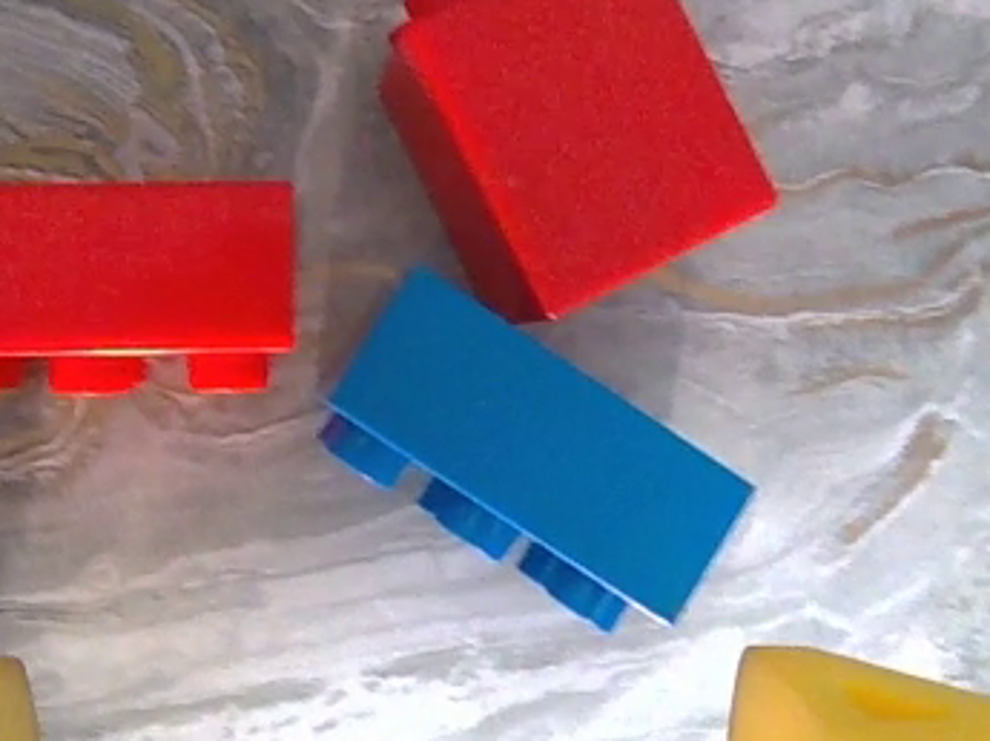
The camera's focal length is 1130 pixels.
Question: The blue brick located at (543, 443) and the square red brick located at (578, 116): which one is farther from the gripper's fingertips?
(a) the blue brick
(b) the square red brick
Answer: b

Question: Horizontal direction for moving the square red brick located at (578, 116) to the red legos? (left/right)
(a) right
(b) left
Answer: b

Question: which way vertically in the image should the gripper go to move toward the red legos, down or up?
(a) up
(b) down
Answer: a

